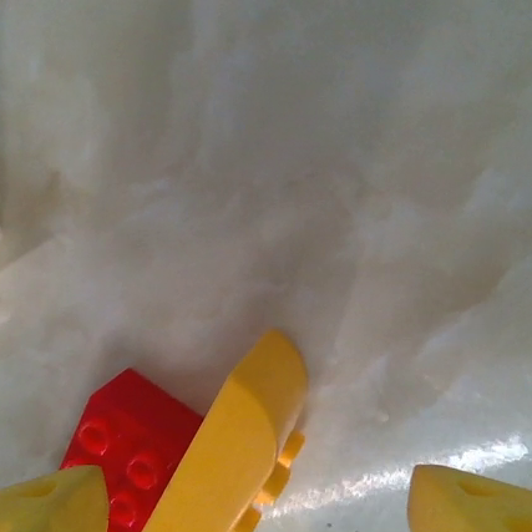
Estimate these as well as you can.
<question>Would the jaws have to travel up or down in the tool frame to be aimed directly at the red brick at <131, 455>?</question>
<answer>Down.</answer>
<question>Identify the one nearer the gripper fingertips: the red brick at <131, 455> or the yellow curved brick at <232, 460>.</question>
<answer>The yellow curved brick.</answer>
